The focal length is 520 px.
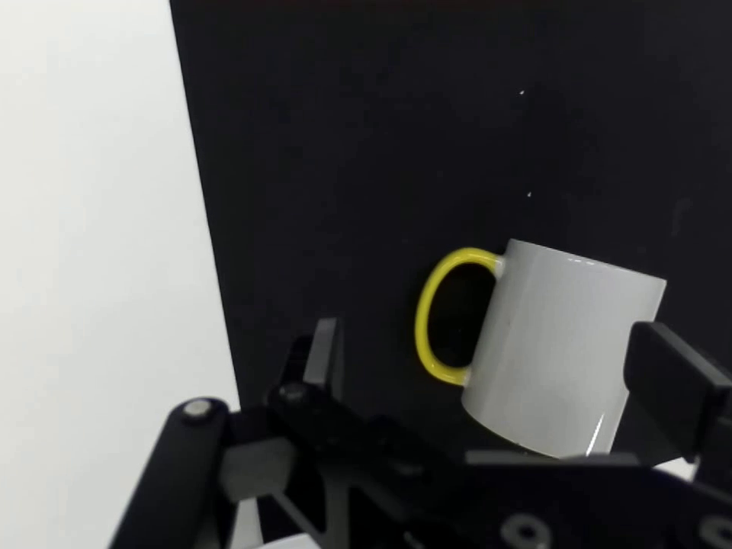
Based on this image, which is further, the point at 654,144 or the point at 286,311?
the point at 654,144

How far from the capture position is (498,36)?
0.279m

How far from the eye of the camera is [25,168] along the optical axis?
238mm

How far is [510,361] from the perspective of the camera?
26.0cm

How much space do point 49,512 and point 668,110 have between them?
0.417m

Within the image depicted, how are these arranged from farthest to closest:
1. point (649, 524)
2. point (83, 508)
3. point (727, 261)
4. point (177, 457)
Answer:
point (727, 261), point (83, 508), point (177, 457), point (649, 524)

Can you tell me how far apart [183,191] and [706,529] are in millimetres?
243

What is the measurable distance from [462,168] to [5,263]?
230 mm

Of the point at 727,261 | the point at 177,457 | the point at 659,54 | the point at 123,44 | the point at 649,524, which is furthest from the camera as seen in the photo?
the point at 727,261

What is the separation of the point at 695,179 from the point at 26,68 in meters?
0.377

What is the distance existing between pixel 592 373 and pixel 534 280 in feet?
0.168

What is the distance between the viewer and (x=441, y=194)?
0.290m

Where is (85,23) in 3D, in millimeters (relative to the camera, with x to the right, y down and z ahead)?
(-122, -110, 232)

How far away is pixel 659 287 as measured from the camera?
241 mm

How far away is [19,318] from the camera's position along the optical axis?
0.251 m

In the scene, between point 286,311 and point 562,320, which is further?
point 286,311

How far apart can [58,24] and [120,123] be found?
0.046m

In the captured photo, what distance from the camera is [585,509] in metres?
0.078

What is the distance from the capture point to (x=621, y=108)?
0.308 meters

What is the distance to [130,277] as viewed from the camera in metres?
0.259

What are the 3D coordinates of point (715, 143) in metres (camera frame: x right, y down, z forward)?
(0.227, -0.085, 0.332)

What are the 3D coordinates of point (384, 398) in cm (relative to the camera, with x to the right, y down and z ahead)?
(1.1, 7.3, 30.8)

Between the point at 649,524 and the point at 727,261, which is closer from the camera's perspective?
the point at 649,524
